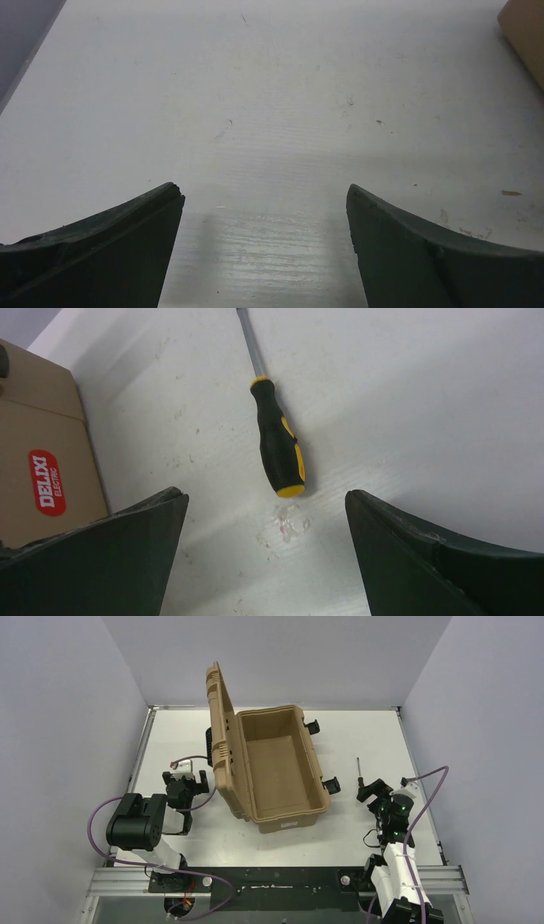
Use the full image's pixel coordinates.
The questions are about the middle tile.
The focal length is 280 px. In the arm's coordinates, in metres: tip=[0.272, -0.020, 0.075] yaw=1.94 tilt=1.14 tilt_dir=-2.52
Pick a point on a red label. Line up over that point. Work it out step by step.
Red label: at (46, 483)
Spot straight below the gripper: (307, 501)
Offset right in the image ≈ -0.235 m
Offset up in the image ≈ 0.020 m
Image right, in the arm's axes = (cos(yaw), sin(yaw)) = (cos(1.94), sin(1.94)) = (-0.361, 0.933)
Image up, in the arm's axes = (-sin(yaw), cos(yaw)) = (-0.933, -0.361)
Move = offset right * image right + offset up * image up = -0.235 * (-0.361, 0.933) + 0.020 * (-0.933, -0.361) = (0.066, -0.226) m
Goal = tip + move = (0.272, -0.020) + (0.066, -0.226) = (0.338, -0.246) m
Distance to move = sqrt(0.066^2 + (-0.226)^2) = 0.235 m
Lined up to begin with (within 0.02 m)? 0.235 >= 0.02, so no
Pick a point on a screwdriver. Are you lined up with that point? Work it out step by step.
Screwdriver: at (279, 445)
Spot straight below the gripper: (307, 501)
Offset right in the image ≈ -0.011 m
Offset up in the image ≈ 0.039 m
Image right, in the arm's axes = (cos(yaw), sin(yaw)) = (cos(1.94), sin(1.94)) = (-0.361, 0.933)
Image up, in the arm's axes = (-sin(yaw), cos(yaw)) = (-0.933, -0.361)
Move = offset right * image right + offset up * image up = -0.011 * (-0.361, 0.933) + 0.039 * (-0.933, -0.361) = (-0.032, -0.024) m
Goal = tip + move = (0.272, -0.020) + (-0.032, -0.024) = (0.240, -0.044) m
Distance to move = sqrt((-0.032)^2 + (-0.024)^2) = 0.040 m
Lined up (within 0.02 m)? 0.040 >= 0.02, so no
